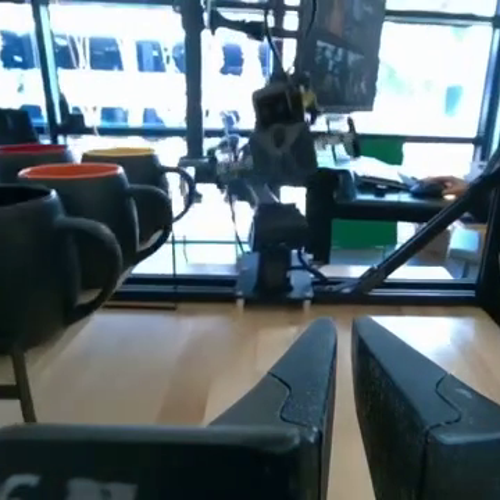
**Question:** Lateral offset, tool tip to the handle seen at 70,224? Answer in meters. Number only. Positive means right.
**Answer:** -0.167

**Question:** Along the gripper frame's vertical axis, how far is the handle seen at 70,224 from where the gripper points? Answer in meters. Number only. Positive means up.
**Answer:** -0.030

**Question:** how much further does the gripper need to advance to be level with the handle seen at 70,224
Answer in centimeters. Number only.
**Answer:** 19.8

